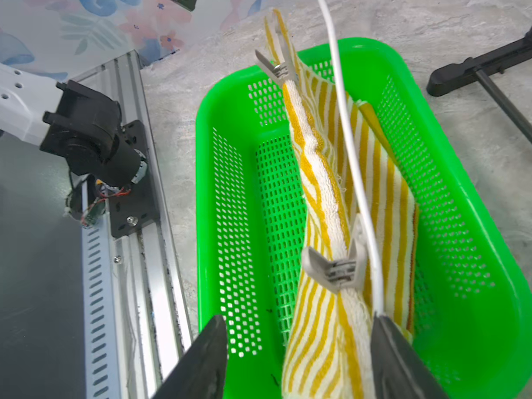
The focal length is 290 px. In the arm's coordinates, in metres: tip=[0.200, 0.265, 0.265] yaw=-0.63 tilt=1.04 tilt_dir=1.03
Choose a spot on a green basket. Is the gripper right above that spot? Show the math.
Green basket: at (478, 334)
Spot straight below the gripper: (344, 355)
Error right in the image ≈ 0.117 m
Error up in the image ≈ 0.012 m
Image right, in the arm's axes = (cos(yaw), sin(yaw)) = (cos(-0.63), sin(-0.63)) = (0.808, -0.589)
Image up, in the arm's axes = (-sin(yaw), cos(yaw)) = (0.589, 0.808)
Move = error right × image right + error up × image up = 0.117 × (0.808, -0.589) + 0.012 × (0.589, 0.808) = (0.102, -0.059) m
Target = tip + move = (0.200, 0.265) + (0.102, -0.059) = (0.302, 0.206) m
Length of the move = √(0.102² + (-0.059)²) = 0.118 m
Lined up (within 0.02 m)? 0.118 ≥ 0.02, so no
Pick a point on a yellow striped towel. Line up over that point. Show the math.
Yellow striped towel: at (319, 394)
Spot straight below the gripper: (344, 355)
Error right in the image ≈ -0.015 m
Error up in the image ≈ -0.025 m
Image right, in the arm's axes = (cos(yaw), sin(yaw)) = (cos(-0.63), sin(-0.63)) = (0.808, -0.589)
Image up, in the arm's axes = (-sin(yaw), cos(yaw)) = (0.589, 0.808)
Move = error right × image right + error up × image up = -0.015 × (0.808, -0.589) + (-0.025) × (0.589, 0.808) = (-0.027, -0.011) m
Target = tip + move = (0.200, 0.265) + (-0.027, -0.011) = (0.173, 0.254) m
Length of the move = √((-0.027)² + (-0.011)²) = 0.029 m
Lined up to begin with (within 0.02 m)? 0.029 ≥ 0.02, so no
